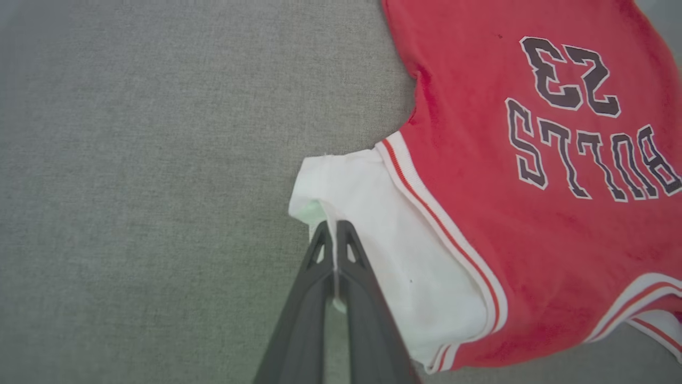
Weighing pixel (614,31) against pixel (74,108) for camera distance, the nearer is pixel (74,108).
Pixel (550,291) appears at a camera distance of 14.6 cm.
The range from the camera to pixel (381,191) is 15.3 cm.
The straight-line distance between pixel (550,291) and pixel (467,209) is 6.6 cm.
